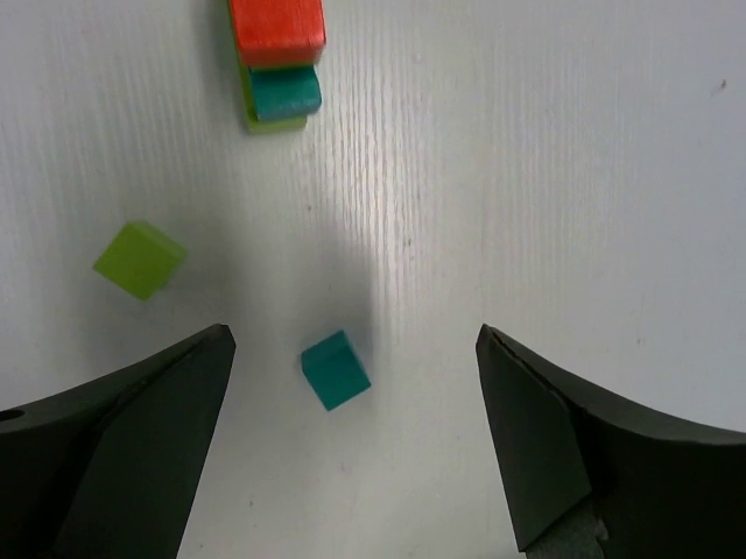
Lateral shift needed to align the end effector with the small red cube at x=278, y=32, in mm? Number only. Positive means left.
20
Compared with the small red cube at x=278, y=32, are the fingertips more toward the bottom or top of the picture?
bottom
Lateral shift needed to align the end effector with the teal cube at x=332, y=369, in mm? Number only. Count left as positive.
13
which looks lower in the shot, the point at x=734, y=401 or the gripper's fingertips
the point at x=734, y=401
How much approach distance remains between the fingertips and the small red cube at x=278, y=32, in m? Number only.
0.052
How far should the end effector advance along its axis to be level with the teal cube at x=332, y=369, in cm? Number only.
2.4
